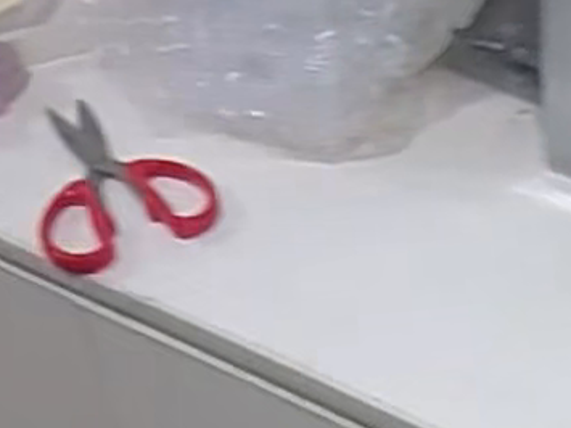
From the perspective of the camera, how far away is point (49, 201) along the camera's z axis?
0.741 metres

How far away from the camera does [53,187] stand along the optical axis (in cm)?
75.6

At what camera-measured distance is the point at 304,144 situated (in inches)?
29.17

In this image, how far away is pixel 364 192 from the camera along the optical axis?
74.7 cm

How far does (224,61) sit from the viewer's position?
2.414ft

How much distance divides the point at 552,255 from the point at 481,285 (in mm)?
45

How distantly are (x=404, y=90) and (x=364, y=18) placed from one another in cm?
7.0

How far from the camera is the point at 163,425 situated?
1.021 m

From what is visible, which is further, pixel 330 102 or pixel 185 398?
pixel 185 398

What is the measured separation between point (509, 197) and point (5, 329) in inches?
20.03

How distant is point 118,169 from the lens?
754mm

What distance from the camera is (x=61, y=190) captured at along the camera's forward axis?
0.748m

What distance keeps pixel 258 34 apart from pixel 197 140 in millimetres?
103

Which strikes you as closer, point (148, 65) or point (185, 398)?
point (148, 65)

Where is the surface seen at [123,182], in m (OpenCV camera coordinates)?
(-0.107, -0.021, 0.748)

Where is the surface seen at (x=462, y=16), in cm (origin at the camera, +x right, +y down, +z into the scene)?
(10.9, -12.1, 67.7)

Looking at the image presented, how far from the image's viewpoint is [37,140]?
822mm

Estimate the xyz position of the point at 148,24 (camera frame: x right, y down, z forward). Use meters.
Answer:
(-0.099, -0.137, 0.811)

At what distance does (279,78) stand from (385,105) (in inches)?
2.82

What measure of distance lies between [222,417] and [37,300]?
0.623ft
